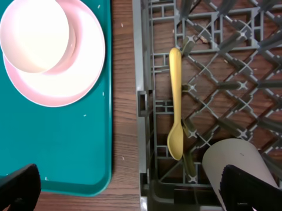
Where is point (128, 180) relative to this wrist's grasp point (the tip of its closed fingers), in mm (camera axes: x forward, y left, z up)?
(236, 17, -97)

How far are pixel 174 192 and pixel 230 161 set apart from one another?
0.334 ft

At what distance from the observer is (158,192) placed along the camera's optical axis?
0.277 m

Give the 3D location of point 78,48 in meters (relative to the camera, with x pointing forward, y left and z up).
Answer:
(0.316, 0.106, 0.097)

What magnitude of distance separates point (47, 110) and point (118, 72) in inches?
5.83

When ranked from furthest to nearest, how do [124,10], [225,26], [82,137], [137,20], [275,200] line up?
[82,137]
[124,10]
[225,26]
[137,20]
[275,200]

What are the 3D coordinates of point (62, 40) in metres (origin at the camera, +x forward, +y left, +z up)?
(0.319, 0.135, 0.113)

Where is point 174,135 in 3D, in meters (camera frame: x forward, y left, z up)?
(0.262, -0.045, -0.040)

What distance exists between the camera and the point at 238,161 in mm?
225

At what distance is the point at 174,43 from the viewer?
0.291 metres

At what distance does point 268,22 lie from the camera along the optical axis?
26.8 centimetres

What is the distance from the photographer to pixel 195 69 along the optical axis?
0.960 feet

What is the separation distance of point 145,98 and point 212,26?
0.149 meters

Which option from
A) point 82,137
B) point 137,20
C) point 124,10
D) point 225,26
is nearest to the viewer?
point 137,20

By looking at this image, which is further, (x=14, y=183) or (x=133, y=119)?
(x=133, y=119)

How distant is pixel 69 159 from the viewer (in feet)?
1.118

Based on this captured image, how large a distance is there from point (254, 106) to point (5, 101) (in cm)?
43.2

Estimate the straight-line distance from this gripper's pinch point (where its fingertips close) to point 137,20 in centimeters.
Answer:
16.7

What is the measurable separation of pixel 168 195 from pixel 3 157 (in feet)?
1.067

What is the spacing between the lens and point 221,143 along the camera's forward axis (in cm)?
25.8

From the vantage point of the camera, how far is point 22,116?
1.135 feet

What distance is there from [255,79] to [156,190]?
8.27 inches

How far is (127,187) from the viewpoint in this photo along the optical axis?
1.089 ft

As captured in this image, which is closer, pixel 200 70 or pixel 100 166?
pixel 200 70

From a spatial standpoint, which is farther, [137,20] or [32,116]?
[32,116]

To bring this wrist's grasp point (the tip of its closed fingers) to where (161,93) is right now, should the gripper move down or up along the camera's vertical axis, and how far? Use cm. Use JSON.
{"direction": "up", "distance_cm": 5.4}

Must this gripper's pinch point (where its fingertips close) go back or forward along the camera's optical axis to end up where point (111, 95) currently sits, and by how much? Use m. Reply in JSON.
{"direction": "forward", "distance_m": 0.214}
